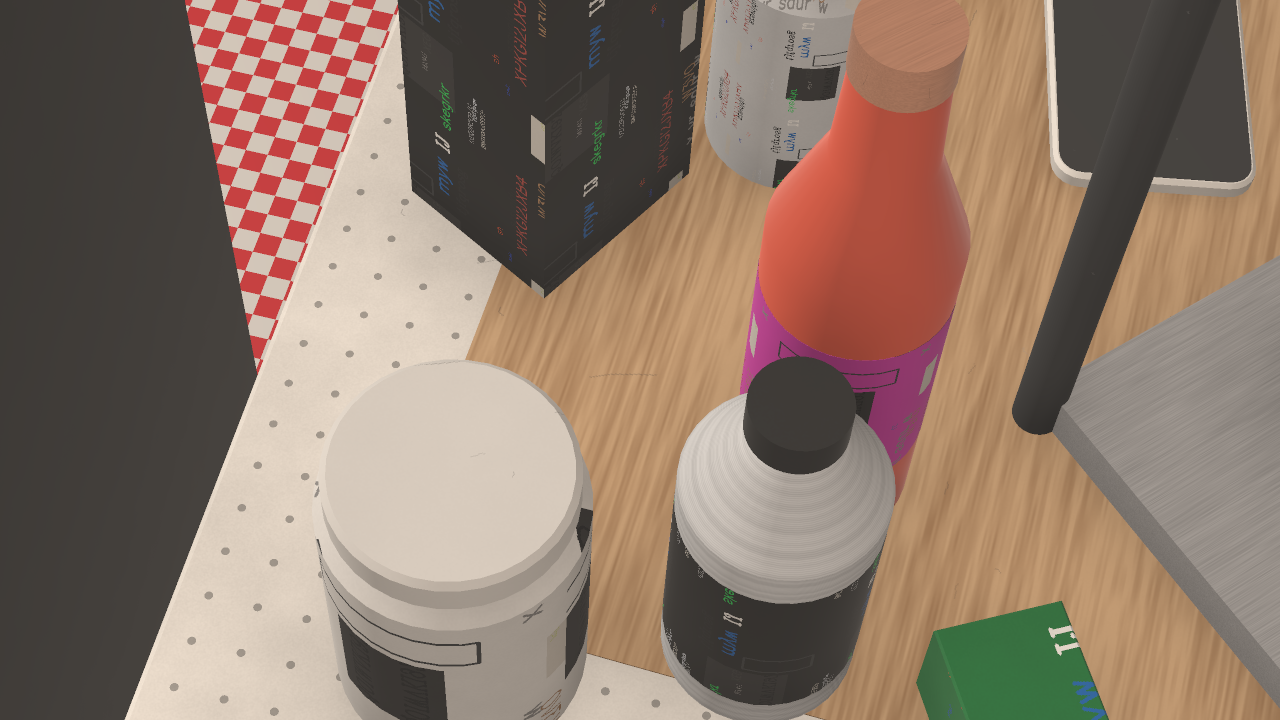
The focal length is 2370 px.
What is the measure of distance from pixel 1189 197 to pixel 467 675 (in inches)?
13.69

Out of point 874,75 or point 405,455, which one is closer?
point 874,75

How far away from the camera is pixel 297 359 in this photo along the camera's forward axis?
819 millimetres

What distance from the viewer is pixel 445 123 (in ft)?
2.621

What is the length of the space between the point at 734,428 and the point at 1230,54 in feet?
1.083

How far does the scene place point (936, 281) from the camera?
2.201ft

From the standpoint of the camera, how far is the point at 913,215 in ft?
2.136

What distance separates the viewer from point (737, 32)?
2.620 feet

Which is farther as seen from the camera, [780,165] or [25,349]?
[25,349]

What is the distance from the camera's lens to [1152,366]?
0.809 m

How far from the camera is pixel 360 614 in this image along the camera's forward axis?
665mm

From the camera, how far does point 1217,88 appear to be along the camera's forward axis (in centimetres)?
88.5

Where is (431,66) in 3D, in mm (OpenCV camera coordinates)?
(-69, -97, 778)

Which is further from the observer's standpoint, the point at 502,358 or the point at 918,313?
the point at 502,358

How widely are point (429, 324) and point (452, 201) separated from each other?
0.045 m

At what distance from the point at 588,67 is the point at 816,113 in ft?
0.347

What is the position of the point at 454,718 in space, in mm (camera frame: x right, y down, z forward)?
(-55, 107, 707)
